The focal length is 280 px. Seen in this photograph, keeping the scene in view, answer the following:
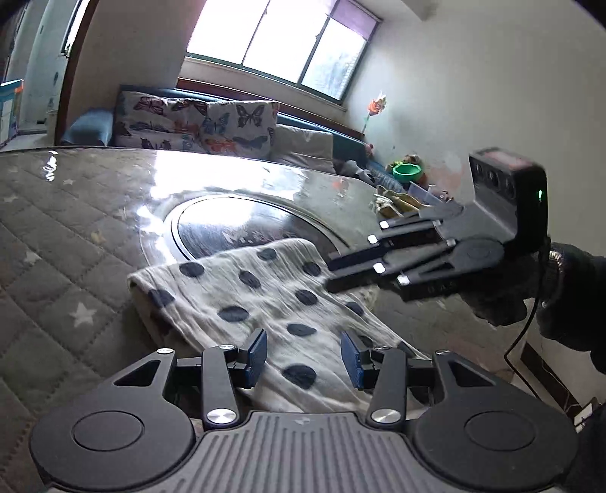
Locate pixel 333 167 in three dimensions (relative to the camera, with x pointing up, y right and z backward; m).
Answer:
(0.878, 0.267, -2.376)

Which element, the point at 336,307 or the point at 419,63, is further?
the point at 419,63

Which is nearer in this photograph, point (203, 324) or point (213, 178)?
point (203, 324)

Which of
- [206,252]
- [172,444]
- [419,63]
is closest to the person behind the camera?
[172,444]

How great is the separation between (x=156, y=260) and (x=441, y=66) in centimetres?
295.0

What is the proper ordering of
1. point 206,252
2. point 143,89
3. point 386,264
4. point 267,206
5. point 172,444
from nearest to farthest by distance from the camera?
1. point 172,444
2. point 386,264
3. point 206,252
4. point 267,206
5. point 143,89

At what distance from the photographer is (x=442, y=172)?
213.5 cm

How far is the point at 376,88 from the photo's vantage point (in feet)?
8.509

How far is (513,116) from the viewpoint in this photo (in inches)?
60.01

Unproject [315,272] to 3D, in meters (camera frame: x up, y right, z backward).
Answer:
(-0.005, 0.013, -0.296)

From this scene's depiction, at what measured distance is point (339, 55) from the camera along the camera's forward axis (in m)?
2.595

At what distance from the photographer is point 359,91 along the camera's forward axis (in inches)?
109.72

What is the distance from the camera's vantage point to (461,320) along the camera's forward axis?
1.271ft

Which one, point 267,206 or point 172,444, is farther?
point 267,206

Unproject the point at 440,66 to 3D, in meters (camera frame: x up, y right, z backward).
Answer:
(1.929, 1.319, -1.953)

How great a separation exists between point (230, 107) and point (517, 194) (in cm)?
193.9

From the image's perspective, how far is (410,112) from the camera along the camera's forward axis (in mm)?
2311

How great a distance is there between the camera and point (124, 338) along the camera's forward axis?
168mm

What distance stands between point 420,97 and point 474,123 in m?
0.640

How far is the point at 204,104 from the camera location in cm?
153.8

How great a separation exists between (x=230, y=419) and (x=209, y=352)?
4.0 centimetres

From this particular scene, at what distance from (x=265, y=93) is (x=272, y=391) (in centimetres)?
290.6

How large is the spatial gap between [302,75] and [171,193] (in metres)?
2.987
